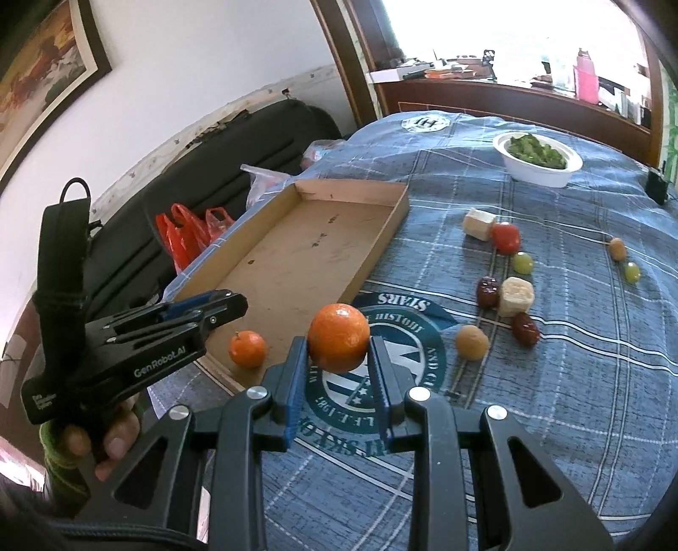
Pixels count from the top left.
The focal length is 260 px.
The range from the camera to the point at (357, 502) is 5.0 in.
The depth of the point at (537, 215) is 9.7 in.
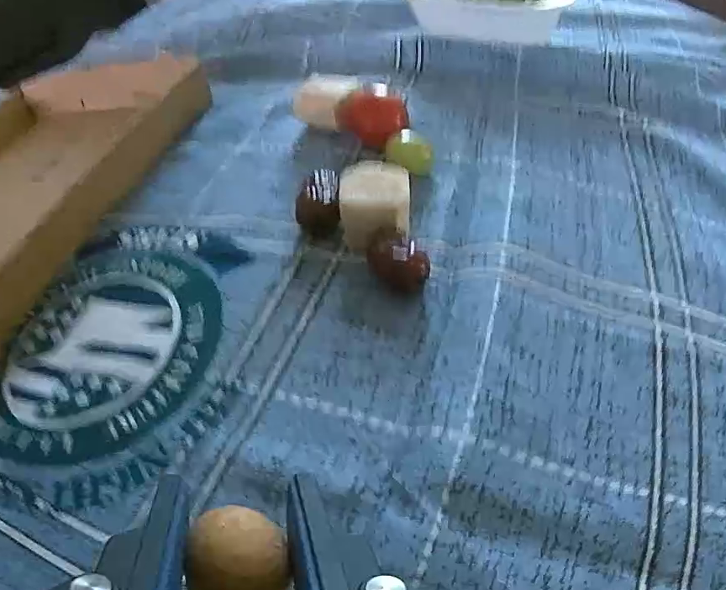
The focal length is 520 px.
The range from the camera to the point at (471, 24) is 12.9 in.
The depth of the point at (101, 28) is 41.9 in.
